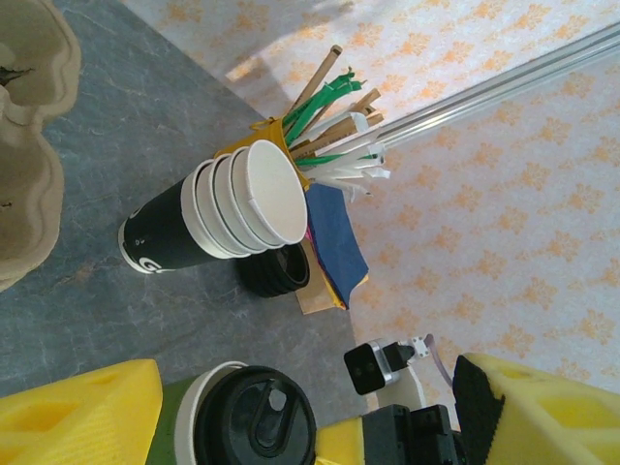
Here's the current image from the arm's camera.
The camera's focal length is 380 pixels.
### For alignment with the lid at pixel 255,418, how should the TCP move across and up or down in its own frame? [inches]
Left by 1 in, down by 6 in

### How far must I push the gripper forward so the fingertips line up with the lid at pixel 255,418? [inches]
4 in

